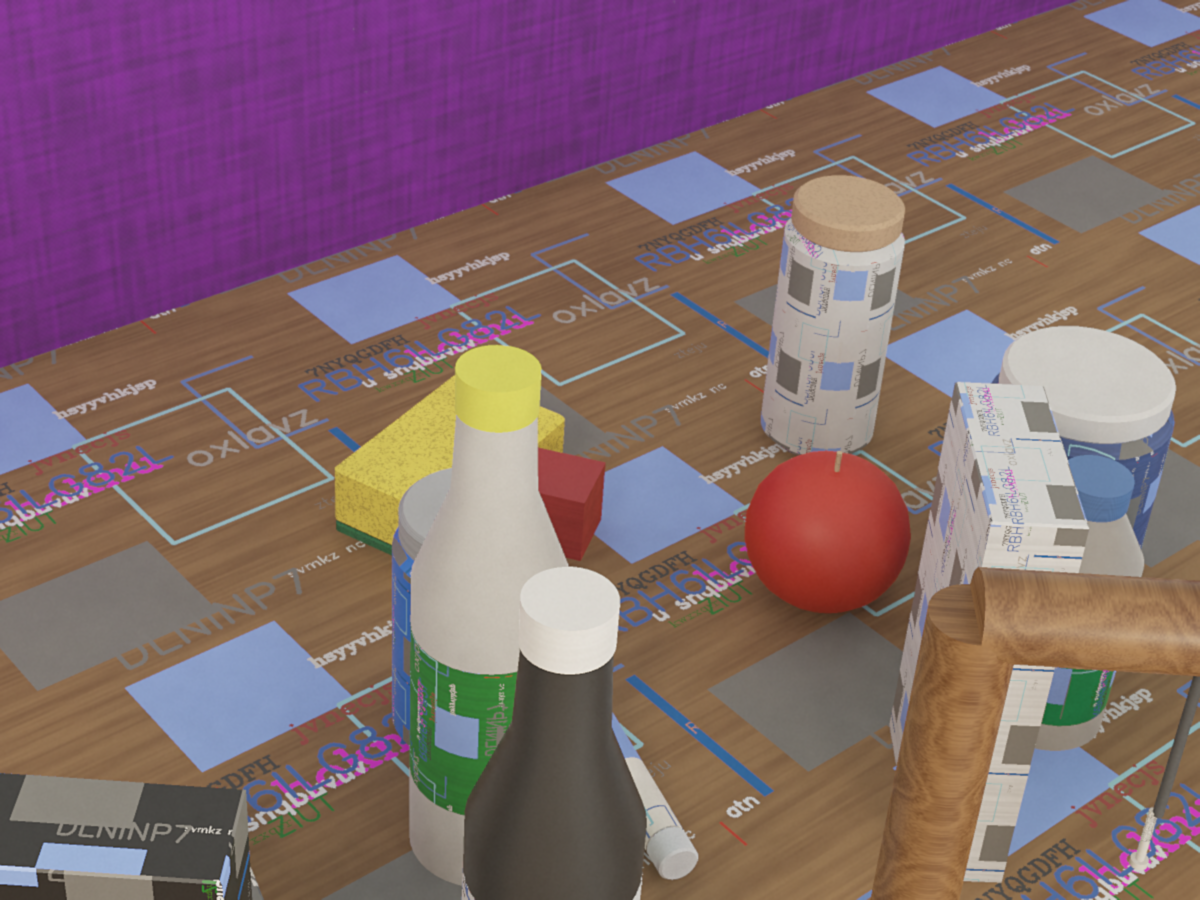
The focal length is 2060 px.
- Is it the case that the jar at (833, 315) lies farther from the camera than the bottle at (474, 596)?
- yep
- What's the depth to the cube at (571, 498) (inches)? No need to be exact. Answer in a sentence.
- It's roughly 39 inches from the lens.
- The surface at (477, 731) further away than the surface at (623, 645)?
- nope
